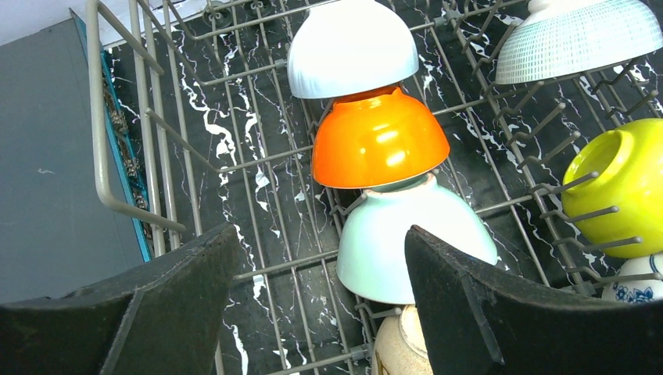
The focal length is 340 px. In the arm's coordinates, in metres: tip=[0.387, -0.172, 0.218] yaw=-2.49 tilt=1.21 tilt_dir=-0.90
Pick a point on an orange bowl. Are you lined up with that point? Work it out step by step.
Orange bowl: at (381, 144)
Going straight down, the gripper lands at: (331, 273)
Gap right in the picture ≈ 0.039 m
Gap up in the picture ≈ 0.079 m
Picture right, in the arm's axes = (cos(yaw), sin(yaw)) = (cos(-2.49), sin(-2.49)) = (-0.795, -0.606)
Picture up, in the arm's axes = (-sin(yaw), cos(yaw)) = (0.606, -0.795)
Move = gap right × picture right + gap up × picture up = 0.039 × (-0.795, -0.606) + 0.079 × (0.606, -0.795) = (0.017, -0.086) m
New position = tip + move = (0.387, -0.172) + (0.017, -0.086) = (0.404, -0.258) m
Distance to move = √(0.017² + (-0.086)²) = 0.088 m
Lined up (within 0.02 m)? 0.088 ≥ 0.02, so no
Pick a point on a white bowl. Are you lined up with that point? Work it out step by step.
White bowl: at (353, 55)
Going straight down, the gripper lands at: (331, 273)
Gap right in the picture ≈ 0.021 m
Gap up in the picture ≈ 0.149 m
Picture right, in the arm's axes = (cos(yaw), sin(yaw)) = (cos(-2.49), sin(-2.49)) = (-0.795, -0.606)
Picture up, in the arm's axes = (-sin(yaw), cos(yaw)) = (0.606, -0.795)
Move = gap right × picture right + gap up × picture up = 0.021 × (-0.795, -0.606) + 0.149 × (0.606, -0.795) = (0.074, -0.131) m
New position = tip + move = (0.387, -0.172) + (0.074, -0.131) = (0.461, -0.303) m
Distance to move = √(0.074² + (-0.131)²) = 0.150 m
Lined up (within 0.02 m)? 0.150 ≥ 0.02, so no
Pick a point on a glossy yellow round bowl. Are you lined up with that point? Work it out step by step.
Glossy yellow round bowl: at (622, 154)
Going straight down, the gripper lands at: (331, 273)
Gap right in the picture ≈ 0.209 m
Gap up in the picture ≈ 0.070 m
Picture right, in the arm's axes = (cos(yaw), sin(yaw)) = (cos(-2.49), sin(-2.49)) = (-0.795, -0.606)
Picture up, in the arm's axes = (-sin(yaw), cos(yaw)) = (0.606, -0.795)
Move = gap right × picture right + gap up × picture up = 0.209 × (-0.795, -0.606) + 0.070 × (0.606, -0.795) = (-0.124, -0.182) m
New position = tip + move = (0.387, -0.172) + (-0.124, -0.182) = (0.263, -0.354) m
Distance to move = √((-0.124)² + (-0.182)²) = 0.220 m
Lined up (within 0.02 m)? 0.220 ≥ 0.02, so no
